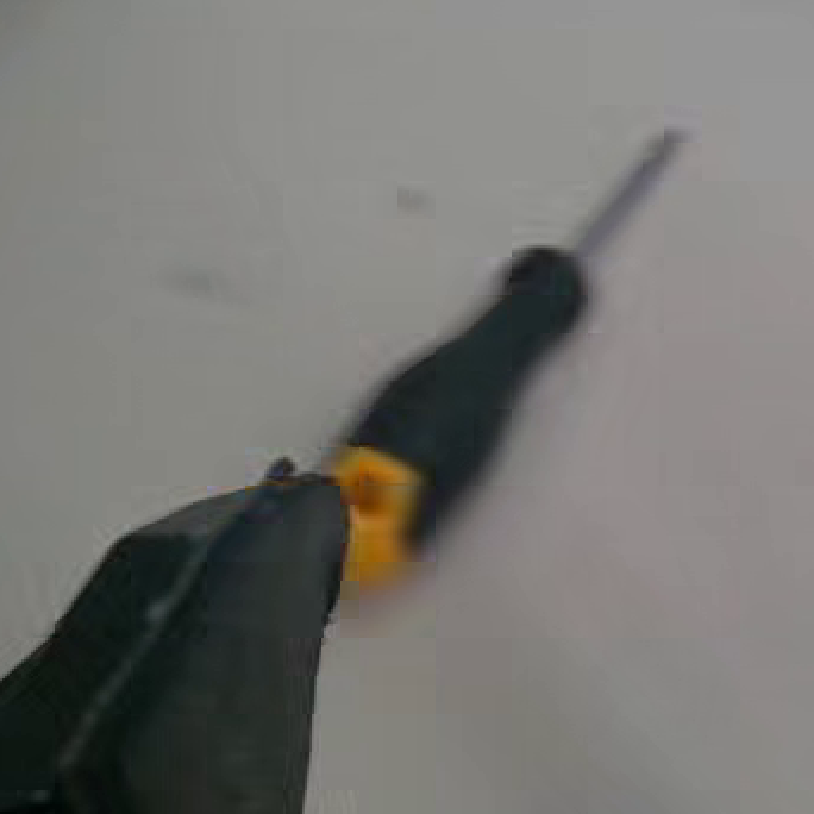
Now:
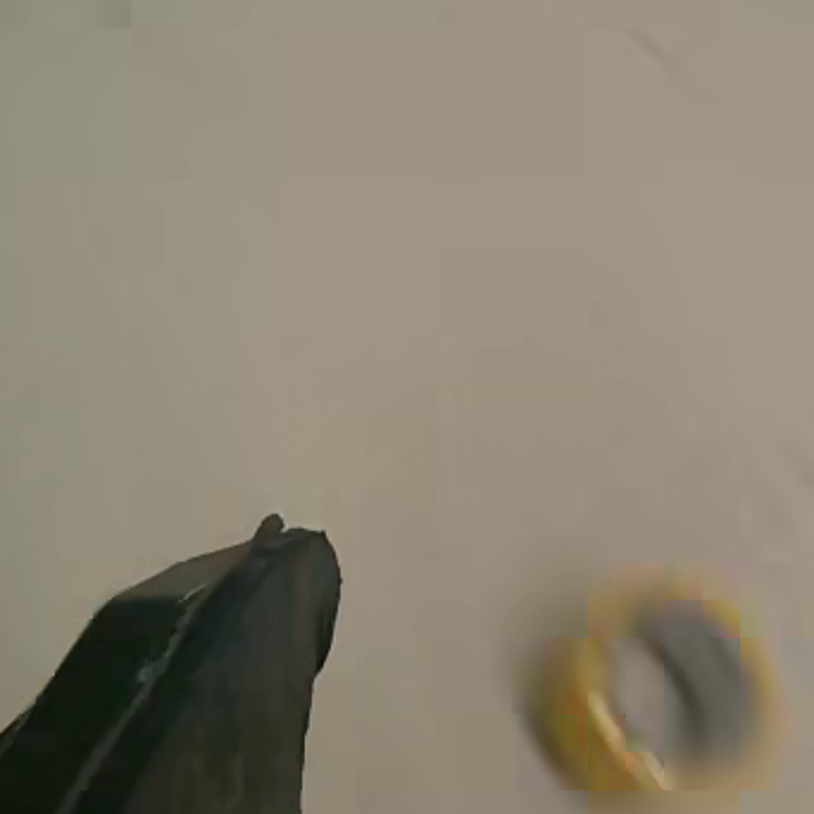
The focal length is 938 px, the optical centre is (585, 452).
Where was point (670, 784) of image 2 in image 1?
out of view
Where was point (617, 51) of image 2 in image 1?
[754, 97]
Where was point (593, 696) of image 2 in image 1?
out of view
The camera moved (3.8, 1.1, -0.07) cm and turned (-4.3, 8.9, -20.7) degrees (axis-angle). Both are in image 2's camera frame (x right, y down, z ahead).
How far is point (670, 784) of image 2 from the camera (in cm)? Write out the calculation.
In image 1: out of view, so can't triangulate
Depth by eye ≈ 17.2 cm
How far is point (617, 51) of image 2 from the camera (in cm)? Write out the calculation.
In image 1: (754, 97)
Lens distortion: small
With the camera's turn undone = (754, 97) rotated by (4.3, -8.9, 20.7) degrees = (739, 84)
Parallax in x = 739 - 617 = 122 px
Pixels from centre = 739 - 585 = 154 px
Depth = (focal length × move right - pixels from centre × move ahead) / parallax = (938 × 3.8 - 154 × (-0.07)) / 122 = (3564.4 - (-10.78)) / 122 = 3575.18 / 122 = 29.3 cm
